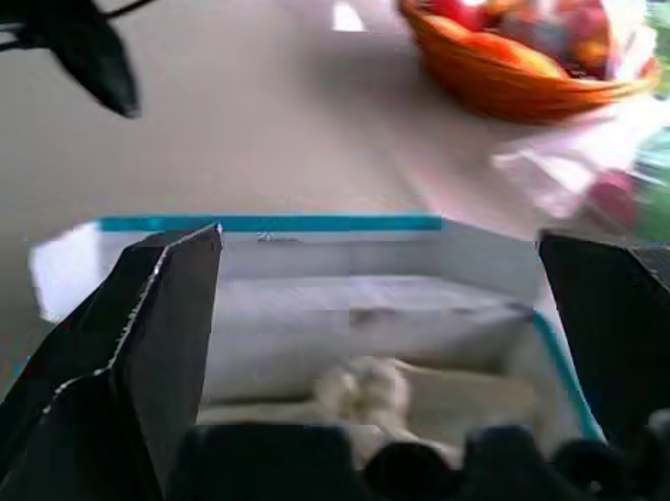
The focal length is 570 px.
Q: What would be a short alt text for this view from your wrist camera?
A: Gripper over an open teal-edged box
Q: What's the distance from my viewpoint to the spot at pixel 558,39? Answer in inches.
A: 19.4 inches
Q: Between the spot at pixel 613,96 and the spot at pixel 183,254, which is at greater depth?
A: the spot at pixel 613,96
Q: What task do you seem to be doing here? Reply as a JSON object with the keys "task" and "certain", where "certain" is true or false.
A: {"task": "placing a beige item into an open box or taking it out", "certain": false}
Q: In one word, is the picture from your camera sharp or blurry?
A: Blurry
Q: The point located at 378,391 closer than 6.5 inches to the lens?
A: no
